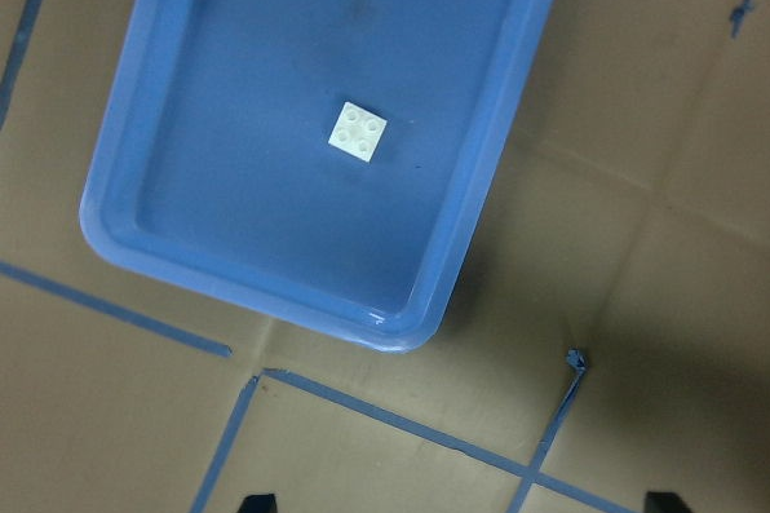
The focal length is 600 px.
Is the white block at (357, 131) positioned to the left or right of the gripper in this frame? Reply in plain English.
With respect to the fingers, the white block at (357, 131) is located on the left.

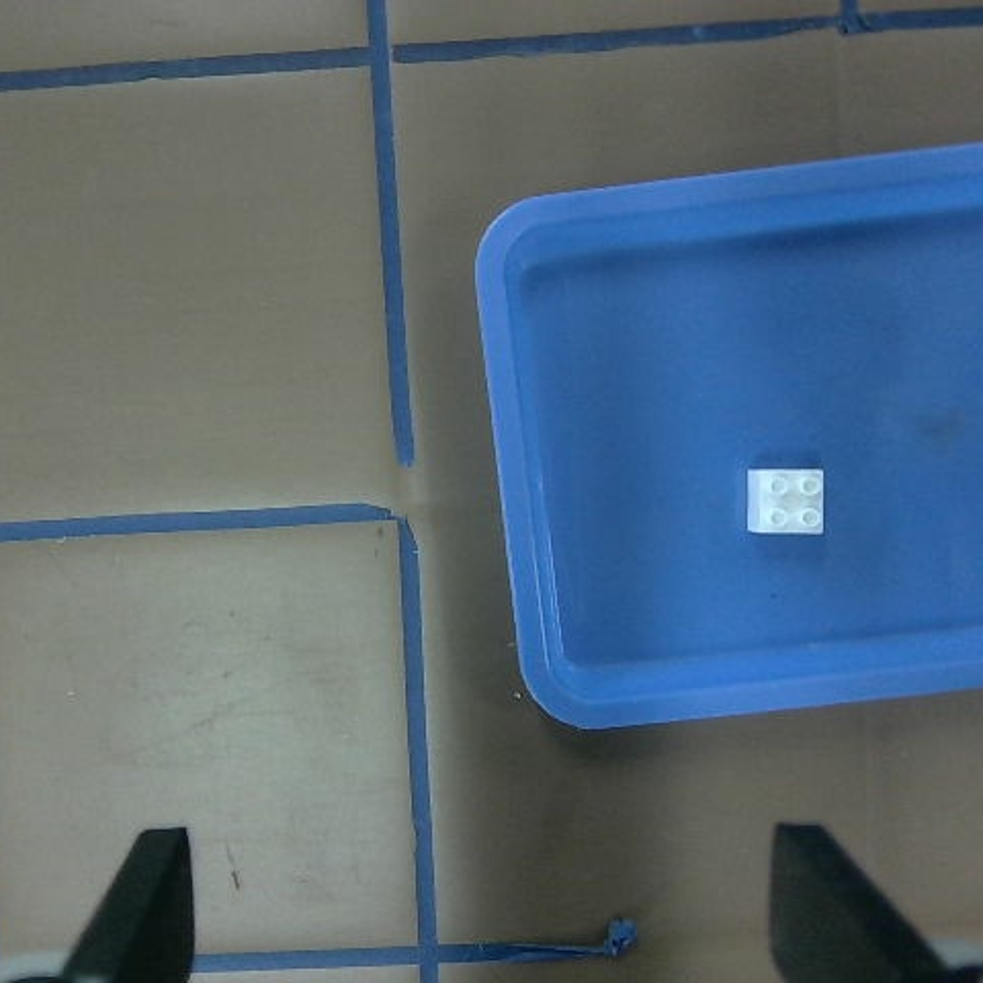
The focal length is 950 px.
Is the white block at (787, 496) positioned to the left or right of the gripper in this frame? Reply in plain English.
With respect to the fingers, the white block at (787, 496) is located on the right.

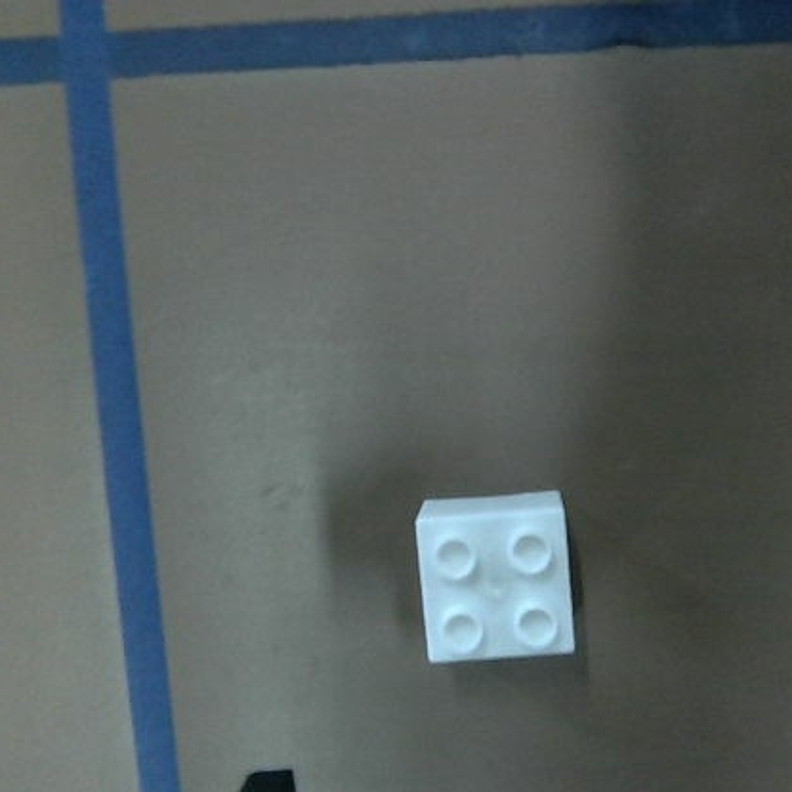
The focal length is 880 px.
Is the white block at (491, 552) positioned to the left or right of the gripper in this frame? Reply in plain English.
With respect to the fingers, the white block at (491, 552) is located on the left.

